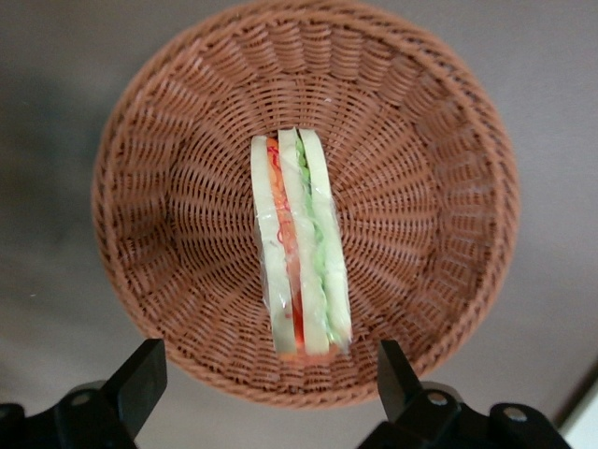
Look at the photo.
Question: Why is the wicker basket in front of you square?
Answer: The basket isn't square; it's round.

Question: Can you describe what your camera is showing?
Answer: A wrapped sandwich with white bread and red and green fillings lies in a round brown wicker basket on a grey surface, with two black gripper fingers at the bottom edge.

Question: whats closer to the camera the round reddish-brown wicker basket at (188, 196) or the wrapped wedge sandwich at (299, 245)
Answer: wrapped wedge sandwich

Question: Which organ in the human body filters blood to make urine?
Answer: The kidney

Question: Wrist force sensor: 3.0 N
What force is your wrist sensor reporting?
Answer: 3.0 N

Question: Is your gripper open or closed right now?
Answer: It's open.

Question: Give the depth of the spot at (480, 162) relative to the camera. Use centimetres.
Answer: 23.7

